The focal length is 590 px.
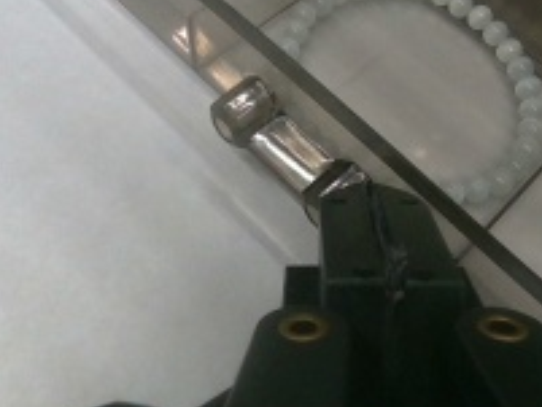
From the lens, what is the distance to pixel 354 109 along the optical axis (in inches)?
5.36

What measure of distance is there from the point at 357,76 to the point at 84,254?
7.4 centimetres

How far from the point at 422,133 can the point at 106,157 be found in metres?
0.071

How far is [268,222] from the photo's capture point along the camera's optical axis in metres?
0.123

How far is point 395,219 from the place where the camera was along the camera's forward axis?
84 mm

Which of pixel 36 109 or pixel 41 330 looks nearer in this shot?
pixel 41 330

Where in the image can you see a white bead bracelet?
(438,71)

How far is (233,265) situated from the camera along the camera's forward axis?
0.118 metres

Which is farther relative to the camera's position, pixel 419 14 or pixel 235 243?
pixel 419 14

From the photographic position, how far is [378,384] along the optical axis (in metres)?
0.072

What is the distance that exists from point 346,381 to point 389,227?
28mm

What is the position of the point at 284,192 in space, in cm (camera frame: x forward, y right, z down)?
(12.6, 0.3, -0.2)

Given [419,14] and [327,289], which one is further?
[419,14]

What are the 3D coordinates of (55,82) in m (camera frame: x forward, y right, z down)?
(0.134, -0.048, -0.027)

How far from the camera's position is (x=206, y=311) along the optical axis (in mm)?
113

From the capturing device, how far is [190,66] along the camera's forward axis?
0.451ft

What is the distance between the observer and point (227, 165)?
12.8 centimetres

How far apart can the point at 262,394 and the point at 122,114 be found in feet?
0.290
